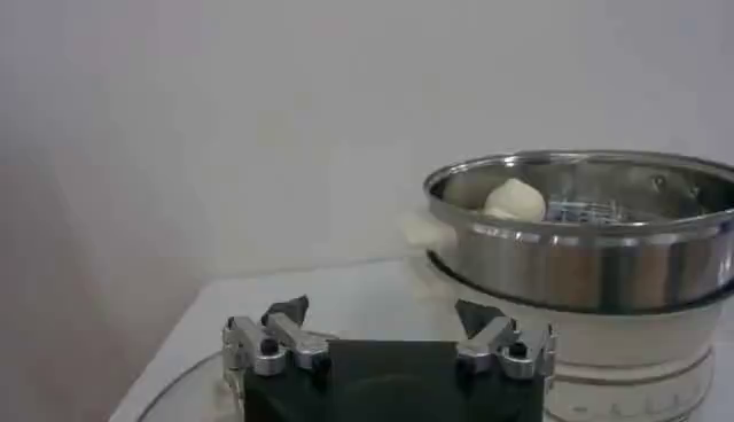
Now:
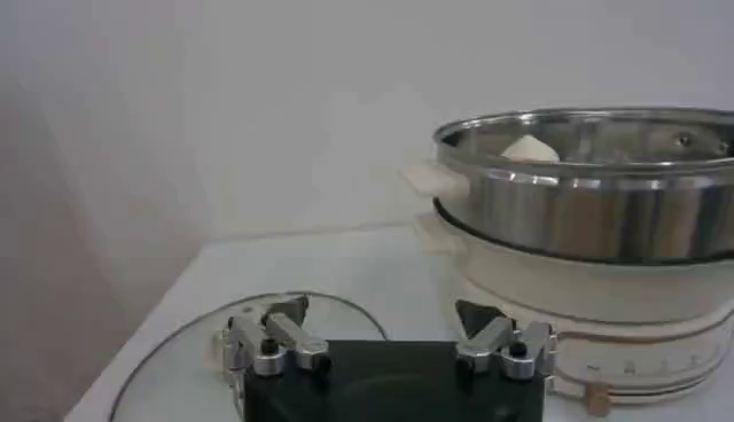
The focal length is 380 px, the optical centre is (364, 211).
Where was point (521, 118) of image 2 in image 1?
[505, 161]
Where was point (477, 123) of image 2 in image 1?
[465, 167]
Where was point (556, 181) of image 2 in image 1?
[538, 238]
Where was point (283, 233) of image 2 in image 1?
[282, 268]
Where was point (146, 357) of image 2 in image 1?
[149, 403]
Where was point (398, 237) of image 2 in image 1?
[394, 271]
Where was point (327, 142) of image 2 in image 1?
[323, 181]
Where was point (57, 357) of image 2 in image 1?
[55, 398]
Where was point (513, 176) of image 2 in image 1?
[496, 231]
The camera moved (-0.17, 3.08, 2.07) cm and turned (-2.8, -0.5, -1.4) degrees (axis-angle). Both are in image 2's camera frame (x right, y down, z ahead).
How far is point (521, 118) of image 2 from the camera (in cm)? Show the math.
In image 1: (505, 161)
Lens distortion: small
Corrected for the turn = (505, 161) rotated by (2.8, 0.5, 1.4) degrees = (511, 145)
Shift in y = 145 − 118 = 27 px
Pixels from centre = 145 − 211 = -66 px
Depth = (focal length × move down − pixels from centre × move ahead) / shift = (380 × 3.08 − (-66) × 2.07) / 27 = (1170.4 − (-136.62)) / 27 = 1307.02 / 27 = 48.4 cm
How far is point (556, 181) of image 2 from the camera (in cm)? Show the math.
In image 1: (538, 238)
Lens distortion: small
Corrected for the turn = (538, 238) rotated by (2.8, 0.5, 1.4) degrees = (541, 224)
Shift in y = 224 − 181 = 43 px
Pixels from centre = 224 − 211 = 13 px
Depth = (focal length × move down − pixels from centre × move ahead) / shift = (380 × 3.08 − 13 × 2.07) / 43 = (1170.4 − 26.91) / 43 = 1143.49 / 43 = 26.6 cm
